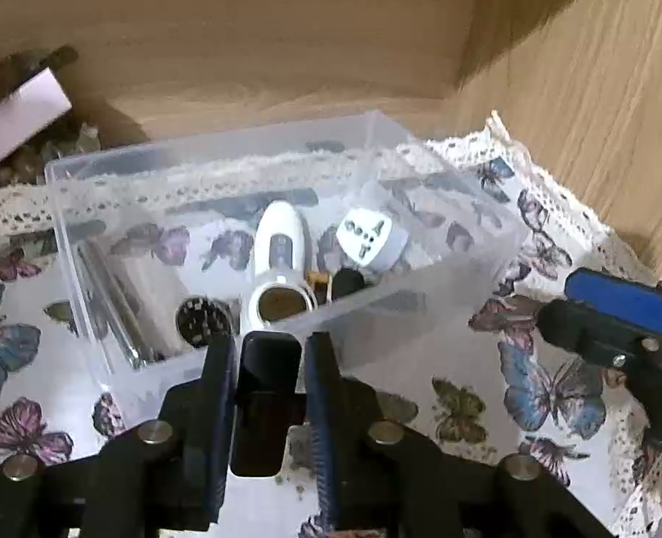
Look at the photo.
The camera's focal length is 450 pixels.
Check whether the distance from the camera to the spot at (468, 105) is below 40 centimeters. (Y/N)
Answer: N
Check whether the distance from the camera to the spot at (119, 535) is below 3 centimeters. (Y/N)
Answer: N
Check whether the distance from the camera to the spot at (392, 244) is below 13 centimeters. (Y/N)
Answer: N
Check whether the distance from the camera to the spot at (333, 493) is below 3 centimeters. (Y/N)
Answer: N
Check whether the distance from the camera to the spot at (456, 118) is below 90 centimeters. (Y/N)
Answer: Y
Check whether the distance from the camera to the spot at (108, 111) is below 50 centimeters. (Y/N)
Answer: Y
